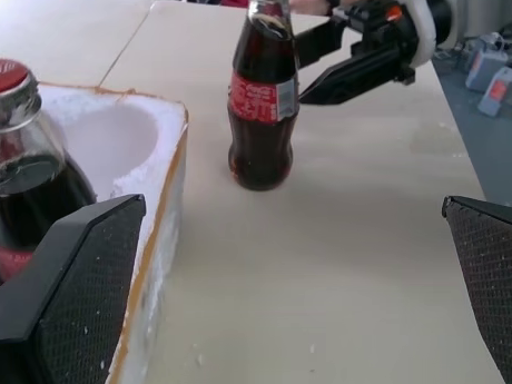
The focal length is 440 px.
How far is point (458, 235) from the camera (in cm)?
9.7
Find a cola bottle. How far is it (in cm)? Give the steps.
Position in the image: (263, 105)
Edges: (232, 76), (297, 76)
Apparent span = 297 - 232 = 65 px
Actual span ≈ 4.8 cm
Distance = focal length × actual span / apparent span = 440 × 4.8 / 65 = 32.5 cm
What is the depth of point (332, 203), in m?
0.373
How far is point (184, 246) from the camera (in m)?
0.327
